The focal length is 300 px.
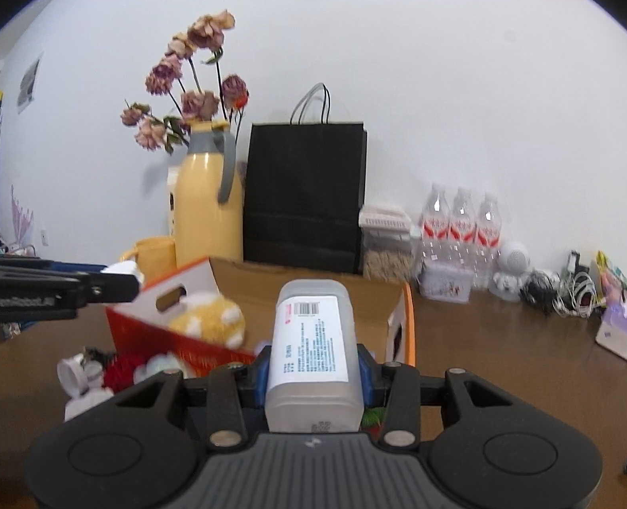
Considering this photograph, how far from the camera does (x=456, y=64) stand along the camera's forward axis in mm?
544

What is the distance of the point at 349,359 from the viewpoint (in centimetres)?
10.7

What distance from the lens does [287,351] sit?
0.110 metres

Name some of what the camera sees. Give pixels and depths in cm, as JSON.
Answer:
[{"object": "translucent rectangular container", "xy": [311, 325], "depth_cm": 12.5}, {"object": "yellow-and-white plush toy", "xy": [210, 317], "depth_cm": 31.5}]

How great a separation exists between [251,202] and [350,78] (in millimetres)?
384

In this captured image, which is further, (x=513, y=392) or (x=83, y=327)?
(x=83, y=327)

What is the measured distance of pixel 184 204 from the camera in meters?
0.510

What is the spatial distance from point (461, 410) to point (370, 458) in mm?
32

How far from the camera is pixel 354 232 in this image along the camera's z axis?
0.585 meters

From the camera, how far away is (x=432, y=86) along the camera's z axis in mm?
577

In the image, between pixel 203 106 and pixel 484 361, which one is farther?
pixel 203 106

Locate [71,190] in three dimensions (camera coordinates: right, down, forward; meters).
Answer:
(-1.073, -0.315, 0.971)

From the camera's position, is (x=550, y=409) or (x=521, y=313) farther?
(x=521, y=313)

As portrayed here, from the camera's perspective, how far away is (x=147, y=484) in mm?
34

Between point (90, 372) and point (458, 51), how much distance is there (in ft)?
2.975

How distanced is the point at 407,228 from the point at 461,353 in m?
0.246

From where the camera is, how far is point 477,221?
0.586 meters

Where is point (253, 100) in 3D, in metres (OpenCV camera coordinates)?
(-0.156, -0.410, 0.696)
